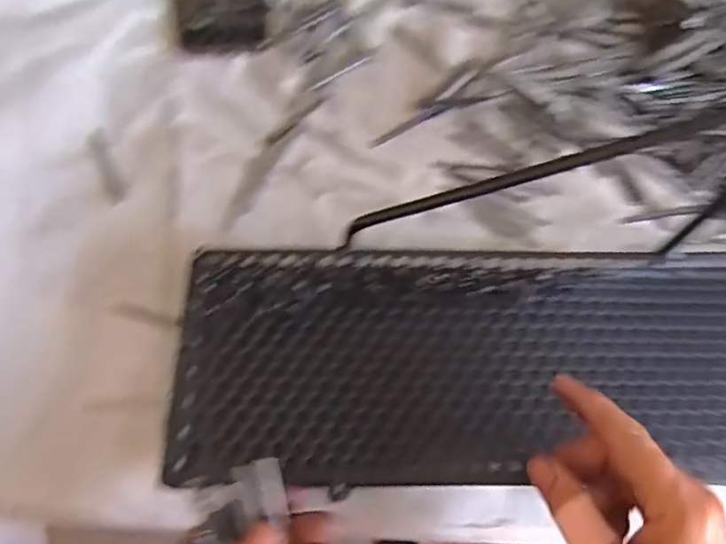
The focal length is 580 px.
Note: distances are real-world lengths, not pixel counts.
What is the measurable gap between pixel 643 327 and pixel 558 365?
5.9cm

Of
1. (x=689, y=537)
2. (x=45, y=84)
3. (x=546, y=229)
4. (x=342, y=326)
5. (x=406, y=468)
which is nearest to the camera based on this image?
(x=689, y=537)

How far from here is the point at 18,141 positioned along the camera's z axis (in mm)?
483

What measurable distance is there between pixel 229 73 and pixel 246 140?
6.9 cm

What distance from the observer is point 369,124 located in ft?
1.57

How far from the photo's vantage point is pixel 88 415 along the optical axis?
41.2 centimetres

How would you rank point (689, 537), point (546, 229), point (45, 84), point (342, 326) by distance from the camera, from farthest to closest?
1. point (45, 84)
2. point (546, 229)
3. point (342, 326)
4. point (689, 537)

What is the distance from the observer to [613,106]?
45.2 cm

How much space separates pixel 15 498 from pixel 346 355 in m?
0.25

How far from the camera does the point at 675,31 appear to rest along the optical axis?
1.484ft

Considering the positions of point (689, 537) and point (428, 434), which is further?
point (428, 434)

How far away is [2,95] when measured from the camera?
1.587ft

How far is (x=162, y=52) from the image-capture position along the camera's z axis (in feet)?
1.65

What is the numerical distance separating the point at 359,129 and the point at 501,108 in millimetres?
117

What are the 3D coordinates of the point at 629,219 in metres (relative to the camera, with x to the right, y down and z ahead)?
(0.207, -0.041, 0.423)

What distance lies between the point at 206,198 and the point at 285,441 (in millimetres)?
208

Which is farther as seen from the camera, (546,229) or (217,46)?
(217,46)

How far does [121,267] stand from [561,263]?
0.30 meters

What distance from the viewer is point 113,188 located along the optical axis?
47.1 cm

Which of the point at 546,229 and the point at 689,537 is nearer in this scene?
the point at 689,537

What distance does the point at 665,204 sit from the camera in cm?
42.2

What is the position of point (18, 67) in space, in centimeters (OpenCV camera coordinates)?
(-25.6, -15.3, 48.7)

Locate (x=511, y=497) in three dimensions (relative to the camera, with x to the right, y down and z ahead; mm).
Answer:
(97, 148, 360)
